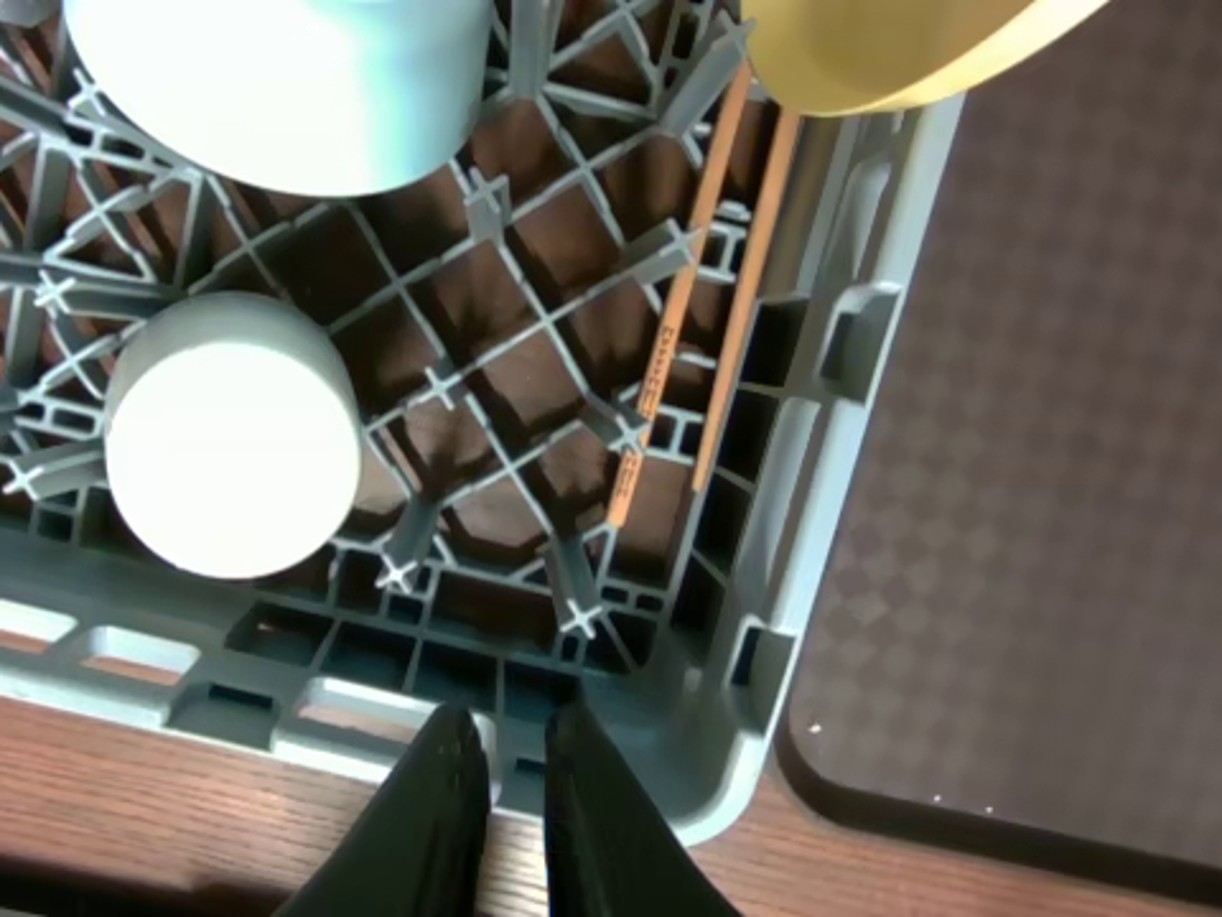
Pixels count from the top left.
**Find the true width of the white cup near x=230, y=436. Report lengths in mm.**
57 mm

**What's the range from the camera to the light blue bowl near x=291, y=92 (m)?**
0.199 m

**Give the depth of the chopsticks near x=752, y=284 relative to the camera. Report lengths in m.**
0.290 m

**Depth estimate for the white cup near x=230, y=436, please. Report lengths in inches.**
7.4 in

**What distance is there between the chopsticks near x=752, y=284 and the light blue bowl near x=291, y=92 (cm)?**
16.9 cm

